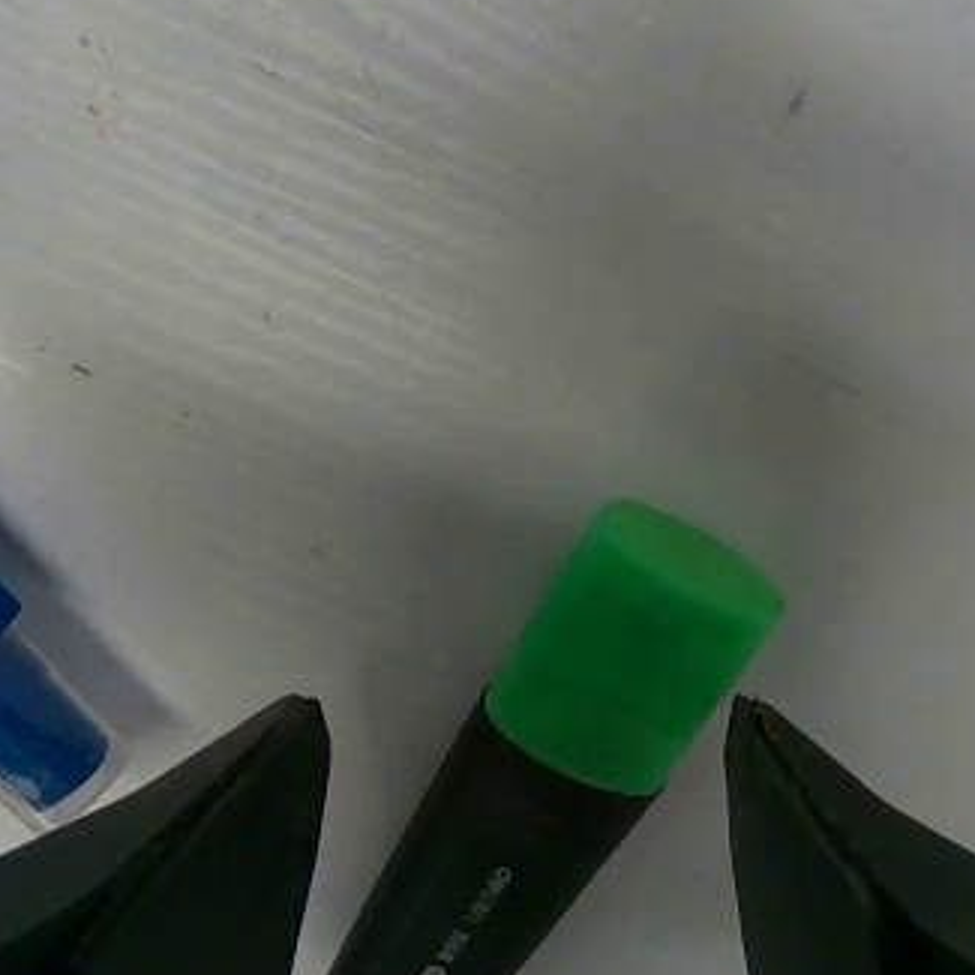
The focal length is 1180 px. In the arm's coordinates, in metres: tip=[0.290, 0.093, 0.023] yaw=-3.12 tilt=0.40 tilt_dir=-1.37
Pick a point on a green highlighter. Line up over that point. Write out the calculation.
Green highlighter: at (655, 613)
Where the gripper would land: (525, 719)
Gap right in the picture ≈ 0.016 m
Gap up in the picture ≈ 0.016 m
Picture right, in the arm's axes = (cos(yaw), sin(yaw)) = (cos(-3.12), sin(-3.12)) = (-1.000, -0.022)
Picture up, in the arm's axes = (-sin(yaw), cos(yaw)) = (0.022, -1.000)
Move = gap right × picture right + gap up × picture up = 0.016 × (-1.000, -0.022) + 0.016 × (0.022, -1.000) = (-0.016, -0.016) m
New position = tip + move = (0.290, 0.093) + (-0.016, -0.016) = (0.274, 0.077) m
Length of the move = √((-0.016)² + (-0.016)²) = 0.023 m
Lined up already (within 0.02 m)? 0.023 ≥ 0.02, so no
